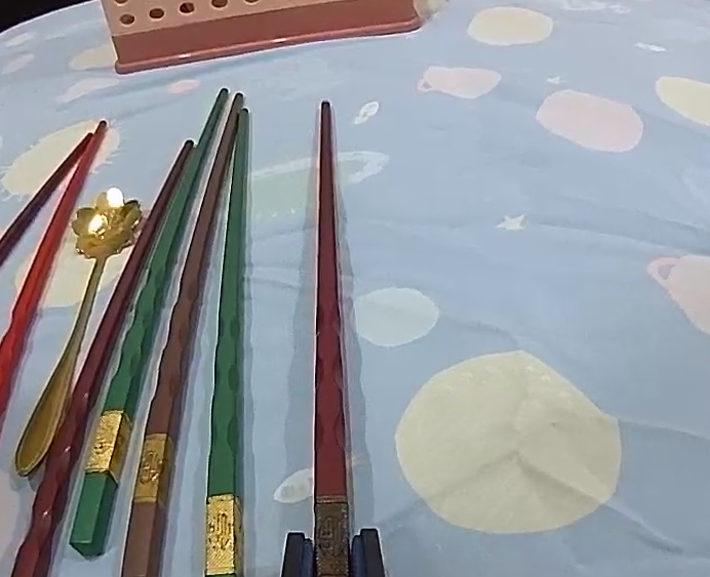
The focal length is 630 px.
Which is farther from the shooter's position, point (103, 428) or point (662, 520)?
point (103, 428)

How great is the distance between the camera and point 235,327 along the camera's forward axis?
0.180m

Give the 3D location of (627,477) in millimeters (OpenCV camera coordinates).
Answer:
(65, 42, 135)

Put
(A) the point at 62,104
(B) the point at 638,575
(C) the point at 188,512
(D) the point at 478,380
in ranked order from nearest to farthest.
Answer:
1. (B) the point at 638,575
2. (C) the point at 188,512
3. (D) the point at 478,380
4. (A) the point at 62,104

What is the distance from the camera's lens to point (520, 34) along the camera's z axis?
1.121 feet

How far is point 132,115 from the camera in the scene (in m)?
0.307

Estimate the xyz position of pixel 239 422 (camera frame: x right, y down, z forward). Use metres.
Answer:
(-0.029, 0.033, 0.156)

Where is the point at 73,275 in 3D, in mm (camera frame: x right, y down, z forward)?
(-100, -7, 214)

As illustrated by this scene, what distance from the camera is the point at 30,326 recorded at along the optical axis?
0.196 metres

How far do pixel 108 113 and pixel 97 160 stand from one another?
5.3cm

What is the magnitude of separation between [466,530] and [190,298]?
0.357 ft

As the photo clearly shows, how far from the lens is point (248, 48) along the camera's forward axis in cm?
35.1

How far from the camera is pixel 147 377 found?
173 mm

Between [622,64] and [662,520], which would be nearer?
[662,520]

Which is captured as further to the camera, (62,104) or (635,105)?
(62,104)

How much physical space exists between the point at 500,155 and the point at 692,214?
0.077m

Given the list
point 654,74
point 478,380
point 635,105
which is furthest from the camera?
point 654,74

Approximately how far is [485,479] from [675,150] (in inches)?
7.13

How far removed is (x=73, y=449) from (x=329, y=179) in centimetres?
13.1

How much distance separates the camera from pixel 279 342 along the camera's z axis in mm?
177

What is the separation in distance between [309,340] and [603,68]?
23.3 cm

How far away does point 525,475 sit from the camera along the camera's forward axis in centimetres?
13.8

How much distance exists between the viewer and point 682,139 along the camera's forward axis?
0.248 meters
